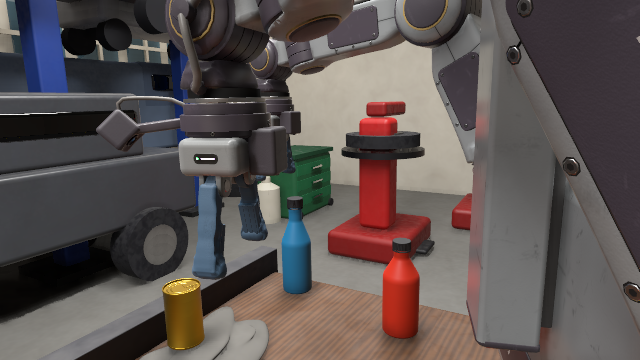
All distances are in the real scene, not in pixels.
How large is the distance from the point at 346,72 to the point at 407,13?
5.91 m

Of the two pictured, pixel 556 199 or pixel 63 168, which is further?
pixel 63 168

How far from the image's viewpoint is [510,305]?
9.68 inches

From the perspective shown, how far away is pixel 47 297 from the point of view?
9.402 feet

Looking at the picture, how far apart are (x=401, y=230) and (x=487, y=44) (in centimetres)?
333.5

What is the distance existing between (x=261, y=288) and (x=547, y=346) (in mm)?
777

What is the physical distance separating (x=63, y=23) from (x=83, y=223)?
2300 millimetres

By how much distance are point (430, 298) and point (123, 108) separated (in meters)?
2.53

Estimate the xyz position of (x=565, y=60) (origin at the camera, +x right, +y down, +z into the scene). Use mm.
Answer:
(46, -23, 77)

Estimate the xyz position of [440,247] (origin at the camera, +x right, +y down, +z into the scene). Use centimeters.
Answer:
(108.7, 60.9, 368.5)

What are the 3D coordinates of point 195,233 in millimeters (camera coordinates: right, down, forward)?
(-1285, 552, 4218)

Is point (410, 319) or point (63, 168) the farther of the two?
point (63, 168)

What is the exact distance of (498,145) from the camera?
230mm

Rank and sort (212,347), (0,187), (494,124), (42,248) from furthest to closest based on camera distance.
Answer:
(42,248) → (0,187) → (212,347) → (494,124)

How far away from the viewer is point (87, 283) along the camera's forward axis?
3079mm

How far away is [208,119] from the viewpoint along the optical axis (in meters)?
0.29

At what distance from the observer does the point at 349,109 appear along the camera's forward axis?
627.6cm

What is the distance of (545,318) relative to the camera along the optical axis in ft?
0.83

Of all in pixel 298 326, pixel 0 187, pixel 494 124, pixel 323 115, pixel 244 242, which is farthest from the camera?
pixel 323 115

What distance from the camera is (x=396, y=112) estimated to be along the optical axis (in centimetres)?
356.0

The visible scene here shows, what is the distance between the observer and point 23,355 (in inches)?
86.67

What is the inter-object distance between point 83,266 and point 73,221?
808 mm

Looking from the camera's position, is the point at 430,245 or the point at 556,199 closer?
the point at 556,199
